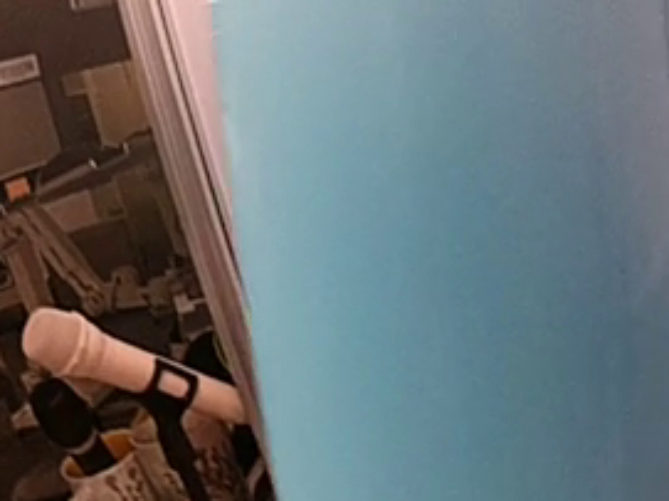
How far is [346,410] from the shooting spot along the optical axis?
0.054 meters

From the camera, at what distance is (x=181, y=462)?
0.671 meters

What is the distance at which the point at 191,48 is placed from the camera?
0.645 meters

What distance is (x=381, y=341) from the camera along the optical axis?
51 millimetres

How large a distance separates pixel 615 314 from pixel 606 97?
0.044ft

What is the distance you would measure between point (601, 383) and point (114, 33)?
0.788 m

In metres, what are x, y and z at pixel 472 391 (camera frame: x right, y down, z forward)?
(0.008, 0.009, 0.050)

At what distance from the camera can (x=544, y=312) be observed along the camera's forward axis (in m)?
0.048

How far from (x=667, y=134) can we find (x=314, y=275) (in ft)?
0.078

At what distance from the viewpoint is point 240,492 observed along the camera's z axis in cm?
75.3

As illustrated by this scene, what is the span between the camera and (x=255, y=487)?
2.570ft

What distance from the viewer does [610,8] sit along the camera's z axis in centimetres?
4.5

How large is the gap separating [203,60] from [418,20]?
0.628m

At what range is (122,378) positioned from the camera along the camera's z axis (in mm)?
627

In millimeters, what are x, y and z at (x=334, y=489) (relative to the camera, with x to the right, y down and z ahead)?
(0, 17, 57)

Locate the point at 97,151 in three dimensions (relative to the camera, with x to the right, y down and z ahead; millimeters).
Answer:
(-217, -90, 743)

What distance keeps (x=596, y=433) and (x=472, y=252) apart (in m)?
0.015
